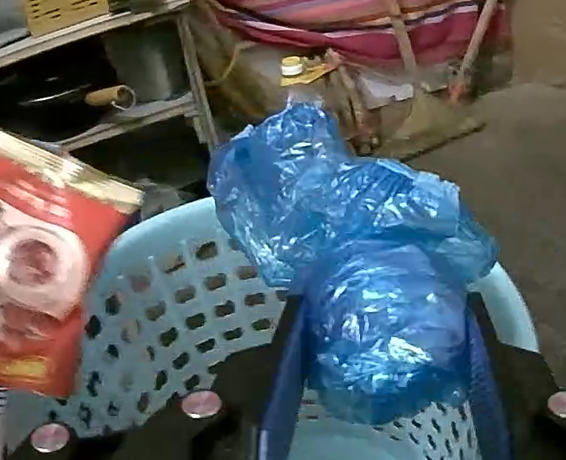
line length the crumpled blue plastic bag at (363, 260) to the surface at (490, 50) (inches) ... 61.1
distance between the surface at (542, 20) and the surface at (221, 432) (inches) ... 66.0
sensor-to-crumpled blue plastic bag at (363, 260) distance (inches) ... 4.9
distance from camera to the surface at (490, 50) (inches) ... 56.6
the surface at (240, 53) observed depth (inches) ... 47.1
